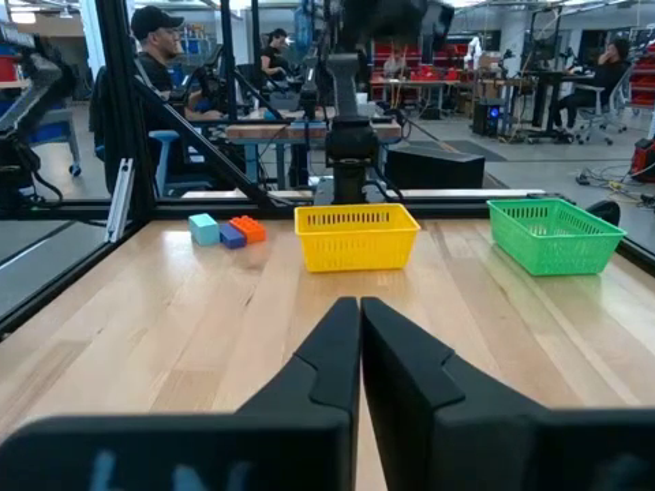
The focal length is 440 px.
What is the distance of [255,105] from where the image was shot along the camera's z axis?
239.9cm

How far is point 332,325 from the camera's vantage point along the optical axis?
0.285ft

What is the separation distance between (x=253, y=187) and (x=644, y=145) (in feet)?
15.267

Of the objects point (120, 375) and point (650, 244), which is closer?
point (120, 375)

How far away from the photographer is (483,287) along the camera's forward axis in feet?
1.695

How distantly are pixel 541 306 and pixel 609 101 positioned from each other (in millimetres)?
5519

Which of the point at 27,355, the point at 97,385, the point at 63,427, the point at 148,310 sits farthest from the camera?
the point at 148,310

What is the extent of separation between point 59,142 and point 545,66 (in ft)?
16.703

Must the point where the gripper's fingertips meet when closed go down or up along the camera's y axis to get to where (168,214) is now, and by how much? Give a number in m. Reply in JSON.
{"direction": "up", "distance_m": 0.072}

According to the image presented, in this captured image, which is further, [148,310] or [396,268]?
[396,268]

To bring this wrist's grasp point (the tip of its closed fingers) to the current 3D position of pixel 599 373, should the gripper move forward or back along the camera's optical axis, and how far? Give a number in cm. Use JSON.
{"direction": "forward", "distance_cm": 26.1}

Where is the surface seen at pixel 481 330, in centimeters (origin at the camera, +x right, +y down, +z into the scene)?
(14.9, 8.3, 43.1)

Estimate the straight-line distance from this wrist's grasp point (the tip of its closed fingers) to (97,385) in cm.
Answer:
33.1

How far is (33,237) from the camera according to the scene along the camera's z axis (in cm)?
306.1

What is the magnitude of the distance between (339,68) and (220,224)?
0.306m

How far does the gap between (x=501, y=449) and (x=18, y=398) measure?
1.351ft

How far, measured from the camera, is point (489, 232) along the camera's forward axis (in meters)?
0.688

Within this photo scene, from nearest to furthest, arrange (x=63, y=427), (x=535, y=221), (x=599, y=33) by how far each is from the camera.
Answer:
(x=63, y=427) → (x=535, y=221) → (x=599, y=33)

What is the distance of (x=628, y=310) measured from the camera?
1.521 ft

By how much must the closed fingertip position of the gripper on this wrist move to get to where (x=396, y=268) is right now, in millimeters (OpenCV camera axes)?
(78, 11, 456)

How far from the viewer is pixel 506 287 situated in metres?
0.516

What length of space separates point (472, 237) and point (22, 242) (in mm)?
3313

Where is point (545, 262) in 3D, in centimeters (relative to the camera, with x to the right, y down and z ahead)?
(25.9, 2.0, 52.8)

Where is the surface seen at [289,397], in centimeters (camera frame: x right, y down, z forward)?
(-0.5, 2.1, 6.1)

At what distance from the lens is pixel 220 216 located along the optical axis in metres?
0.762

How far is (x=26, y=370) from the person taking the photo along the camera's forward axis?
1.232 feet

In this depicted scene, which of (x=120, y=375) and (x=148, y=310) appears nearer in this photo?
(x=120, y=375)
